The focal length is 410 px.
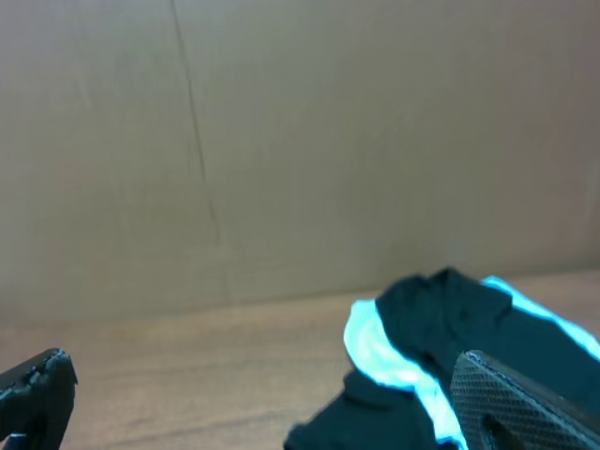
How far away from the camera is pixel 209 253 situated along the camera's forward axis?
669 millimetres

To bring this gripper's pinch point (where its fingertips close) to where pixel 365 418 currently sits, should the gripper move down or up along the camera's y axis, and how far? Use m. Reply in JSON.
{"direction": "down", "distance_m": 0.172}

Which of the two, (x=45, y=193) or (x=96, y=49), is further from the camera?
(x=45, y=193)

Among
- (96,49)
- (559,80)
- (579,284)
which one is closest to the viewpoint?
(96,49)

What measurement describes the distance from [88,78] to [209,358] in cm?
43.8

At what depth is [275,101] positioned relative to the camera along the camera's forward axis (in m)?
0.580

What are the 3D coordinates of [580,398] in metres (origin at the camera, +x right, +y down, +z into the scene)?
(0.265, 0.165, 0.409)

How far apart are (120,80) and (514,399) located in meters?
0.610

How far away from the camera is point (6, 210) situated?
24.53 inches

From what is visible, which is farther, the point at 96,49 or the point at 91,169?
the point at 91,169

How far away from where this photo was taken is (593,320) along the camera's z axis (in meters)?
0.574

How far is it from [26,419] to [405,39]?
23.55 inches

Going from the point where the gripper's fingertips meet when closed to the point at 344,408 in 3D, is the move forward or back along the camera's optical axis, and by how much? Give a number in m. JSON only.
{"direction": "forward", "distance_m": 0.363}

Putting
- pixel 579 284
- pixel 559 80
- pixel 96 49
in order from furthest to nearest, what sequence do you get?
pixel 579 284
pixel 559 80
pixel 96 49

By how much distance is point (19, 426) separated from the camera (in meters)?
0.071

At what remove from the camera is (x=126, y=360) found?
58.7 centimetres

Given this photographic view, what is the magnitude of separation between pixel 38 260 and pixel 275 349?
44.1cm

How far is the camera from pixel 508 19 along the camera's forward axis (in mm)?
559

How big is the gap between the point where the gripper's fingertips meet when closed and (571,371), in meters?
0.460

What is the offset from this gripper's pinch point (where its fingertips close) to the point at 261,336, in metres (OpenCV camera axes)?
(-0.050, 0.135, 0.519)

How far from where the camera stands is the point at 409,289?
633 mm

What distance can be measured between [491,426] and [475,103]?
59.6 cm

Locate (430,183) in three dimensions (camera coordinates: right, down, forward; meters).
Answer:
(0.199, -0.064, 0.643)

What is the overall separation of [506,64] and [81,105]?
60.6 cm

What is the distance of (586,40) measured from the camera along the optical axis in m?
0.578

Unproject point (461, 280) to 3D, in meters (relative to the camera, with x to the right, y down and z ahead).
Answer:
(0.234, 0.081, 0.613)

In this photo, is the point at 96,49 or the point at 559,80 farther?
the point at 559,80
